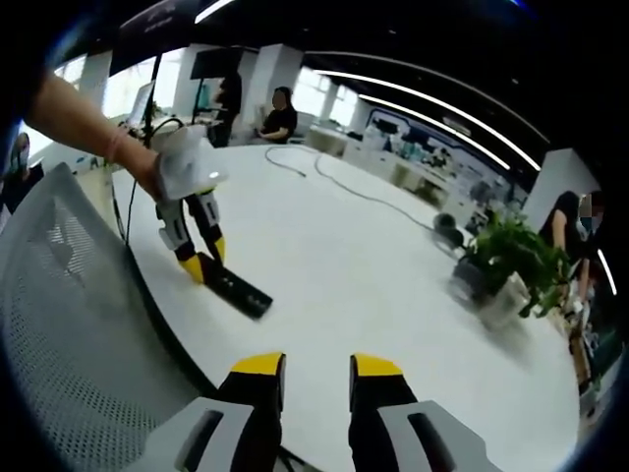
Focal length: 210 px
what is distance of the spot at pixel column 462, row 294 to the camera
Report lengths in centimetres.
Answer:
42.3 cm.
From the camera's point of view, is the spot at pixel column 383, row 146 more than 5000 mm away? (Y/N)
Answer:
N.
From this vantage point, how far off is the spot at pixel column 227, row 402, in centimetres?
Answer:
5.5 cm.
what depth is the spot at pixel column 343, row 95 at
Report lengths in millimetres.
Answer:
4343 mm.
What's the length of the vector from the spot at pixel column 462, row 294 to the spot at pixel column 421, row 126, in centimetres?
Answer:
548.9 cm.
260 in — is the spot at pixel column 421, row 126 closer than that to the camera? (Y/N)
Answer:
Y.
